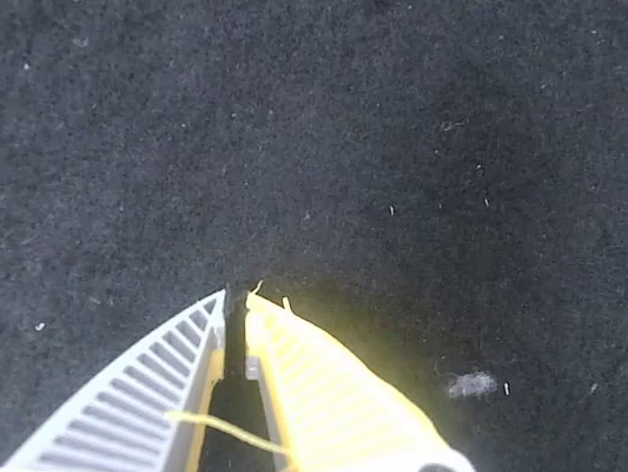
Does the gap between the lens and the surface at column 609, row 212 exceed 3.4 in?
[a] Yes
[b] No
a

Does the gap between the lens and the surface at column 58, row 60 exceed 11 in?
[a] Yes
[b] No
b

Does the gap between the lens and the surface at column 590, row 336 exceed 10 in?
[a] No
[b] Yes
a

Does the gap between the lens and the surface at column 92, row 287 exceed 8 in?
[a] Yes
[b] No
b

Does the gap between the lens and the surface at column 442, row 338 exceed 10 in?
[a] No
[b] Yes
a

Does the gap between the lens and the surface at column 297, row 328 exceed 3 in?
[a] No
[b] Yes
b

